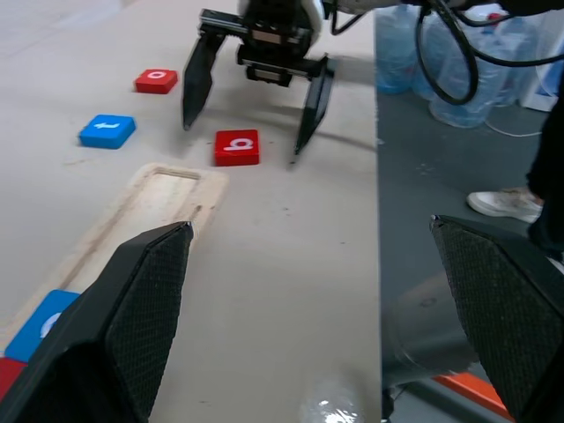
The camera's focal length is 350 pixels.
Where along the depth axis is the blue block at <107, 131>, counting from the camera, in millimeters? Somewhere near 244 millimeters.
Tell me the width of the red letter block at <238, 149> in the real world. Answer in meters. Somewhere near 0.029 meters.
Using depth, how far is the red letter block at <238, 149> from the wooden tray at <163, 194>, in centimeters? Estimated: 5.8 centimeters.
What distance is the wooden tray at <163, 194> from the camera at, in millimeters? Close to 208 millimeters.
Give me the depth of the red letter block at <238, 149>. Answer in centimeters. 23.2 centimeters from the camera.
